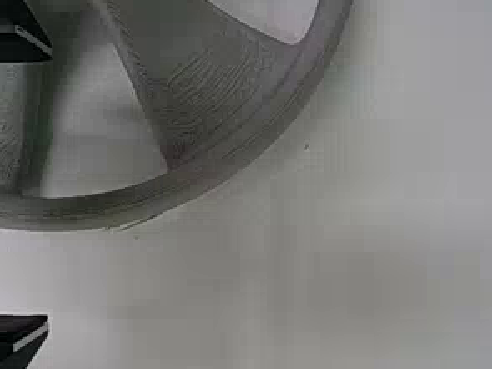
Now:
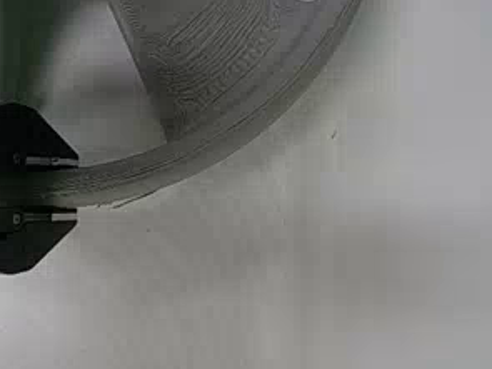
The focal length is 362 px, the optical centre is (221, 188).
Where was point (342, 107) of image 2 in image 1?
[323, 129]
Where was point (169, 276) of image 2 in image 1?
[163, 289]
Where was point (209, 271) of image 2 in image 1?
[201, 284]
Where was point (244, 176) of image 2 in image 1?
[232, 194]
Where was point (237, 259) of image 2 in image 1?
[227, 272]
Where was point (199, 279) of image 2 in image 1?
[191, 292]
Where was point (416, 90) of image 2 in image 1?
[391, 113]
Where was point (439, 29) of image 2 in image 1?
[411, 56]
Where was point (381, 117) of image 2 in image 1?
[359, 138]
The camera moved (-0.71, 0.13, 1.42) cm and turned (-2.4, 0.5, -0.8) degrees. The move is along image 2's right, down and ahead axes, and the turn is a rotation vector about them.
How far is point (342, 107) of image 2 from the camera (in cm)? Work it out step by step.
Same point in image 1: (323, 129)
Lens distortion: small
Corrected for the turn = (323, 129) rotated by (2.4, -0.5, 0.8) degrees = (321, 115)
Parallax in x = 321 - 342 = -21 px
Pixels from centre = 321 - 221 = 100 px
Depth = (focal length · move right - pixels from centre · move ahead) / parallax = (362 · (-0.71) - 100 · 1.42) / (-21) = (-257.02 - 142) / (-21) = -399.02 / (-21) = 19.0 cm
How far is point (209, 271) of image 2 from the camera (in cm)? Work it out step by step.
Same point in image 1: (201, 284)
Lens distortion: small
Corrected for the turn = (201, 284) rotated by (2.4, -0.5, 0.8) degrees = (197, 268)
Parallax in x = 197 - 209 = -12 px
Pixels from centre = 197 - 221 = -24 px
Depth = (focal length · move right - pixels from centre · move ahead) / parallax = (362 · (-0.71) - (-24) · 1.42) / (-12) = (-257.02 - (-34.08)) / (-12) = -222.94 / (-12) = 18.6 cm
